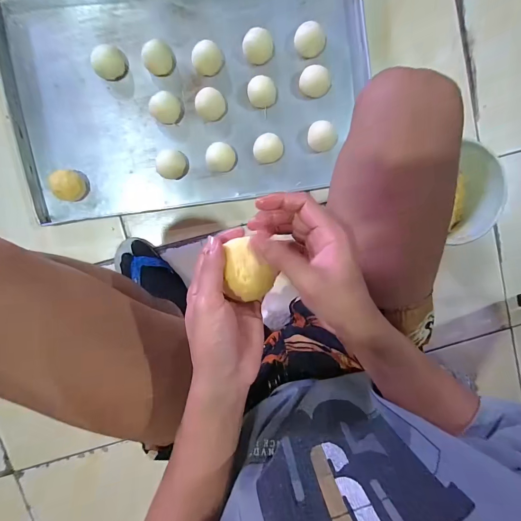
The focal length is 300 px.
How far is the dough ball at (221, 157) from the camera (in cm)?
61.8
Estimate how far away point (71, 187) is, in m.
0.569
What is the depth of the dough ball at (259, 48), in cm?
59.9
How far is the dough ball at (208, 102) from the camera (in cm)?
60.5
